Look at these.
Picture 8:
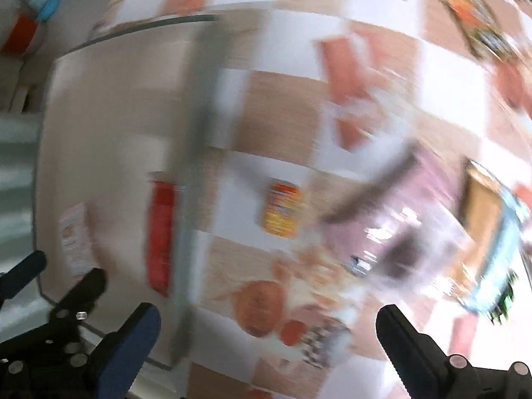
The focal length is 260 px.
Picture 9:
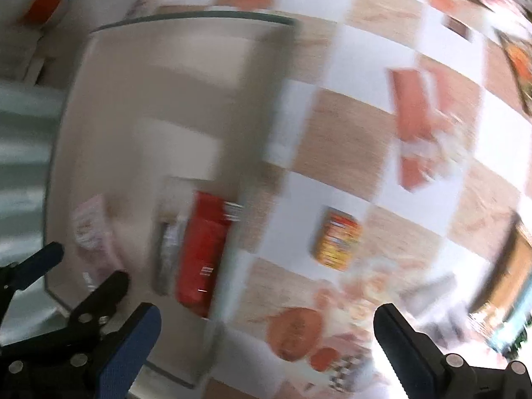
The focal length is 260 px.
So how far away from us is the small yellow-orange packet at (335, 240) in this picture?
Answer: about 14.9 centimeters
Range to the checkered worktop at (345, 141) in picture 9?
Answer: about 14.1 centimeters
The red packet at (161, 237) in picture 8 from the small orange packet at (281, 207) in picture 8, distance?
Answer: about 8.6 centimeters
